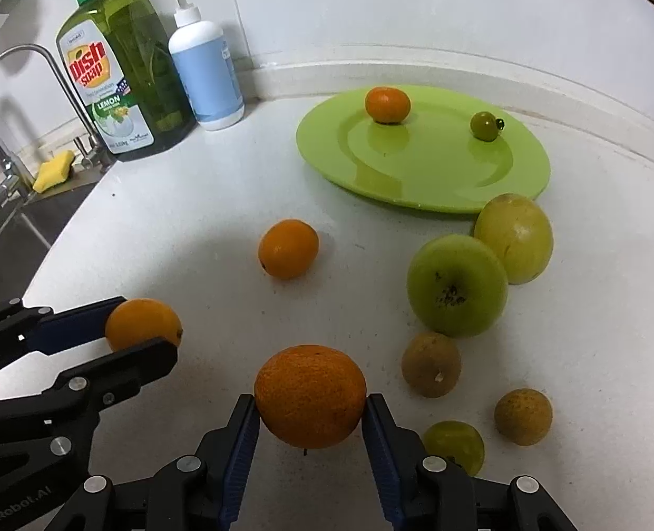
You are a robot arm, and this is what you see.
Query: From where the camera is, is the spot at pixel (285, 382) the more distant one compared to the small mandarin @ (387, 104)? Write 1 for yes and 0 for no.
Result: 0
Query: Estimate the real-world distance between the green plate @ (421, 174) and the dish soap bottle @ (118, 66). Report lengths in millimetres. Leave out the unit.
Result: 317
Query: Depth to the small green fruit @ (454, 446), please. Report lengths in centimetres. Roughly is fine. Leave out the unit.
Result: 10
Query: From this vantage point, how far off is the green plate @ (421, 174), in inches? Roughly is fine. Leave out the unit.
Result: 9
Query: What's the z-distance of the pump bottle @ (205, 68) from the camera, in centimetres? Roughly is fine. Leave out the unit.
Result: 28
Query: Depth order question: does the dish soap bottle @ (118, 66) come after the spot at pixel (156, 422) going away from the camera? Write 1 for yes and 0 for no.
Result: 1
